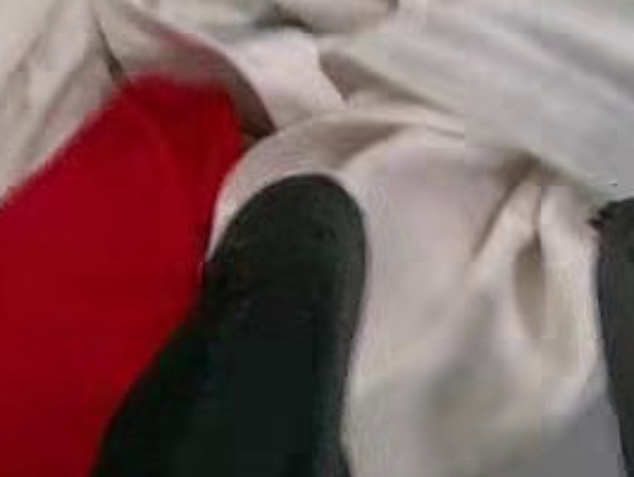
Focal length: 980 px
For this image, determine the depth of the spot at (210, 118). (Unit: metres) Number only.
0.246
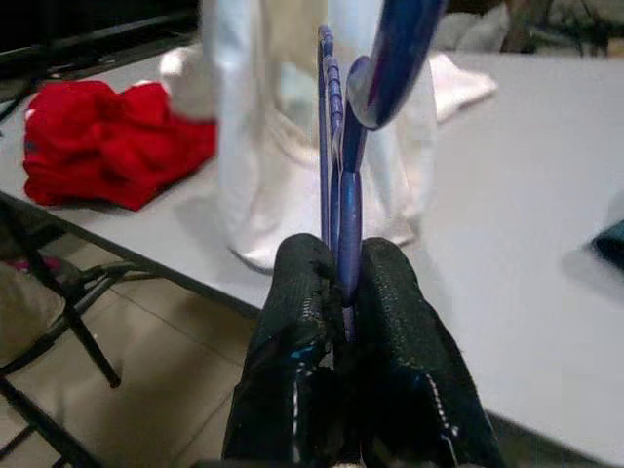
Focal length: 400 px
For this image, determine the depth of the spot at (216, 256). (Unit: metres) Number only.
0.302
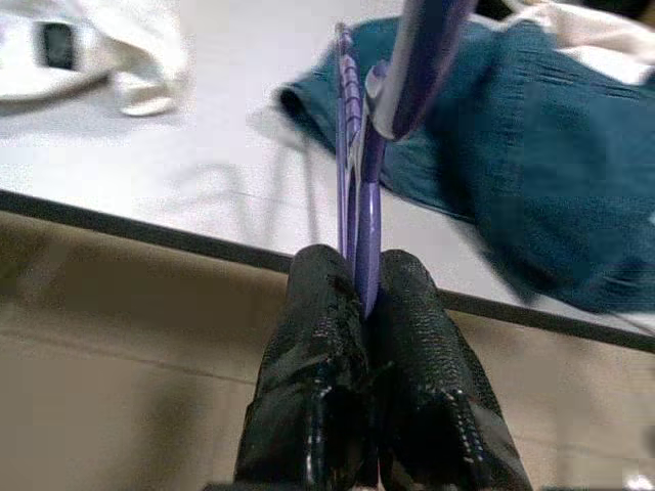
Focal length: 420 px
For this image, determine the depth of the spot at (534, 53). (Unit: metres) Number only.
0.248
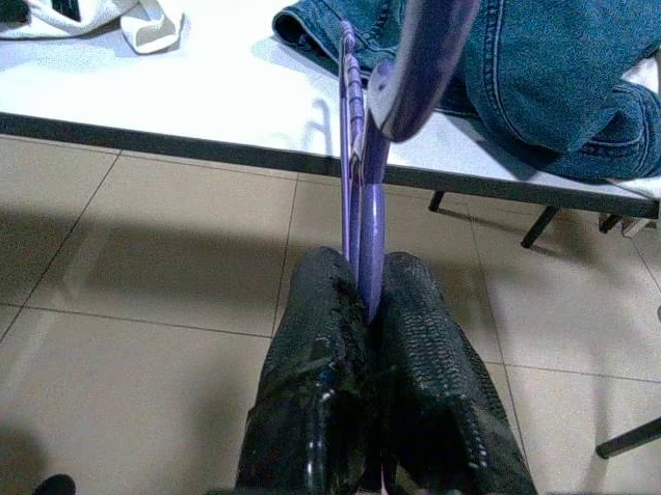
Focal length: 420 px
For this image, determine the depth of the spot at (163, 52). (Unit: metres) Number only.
0.309
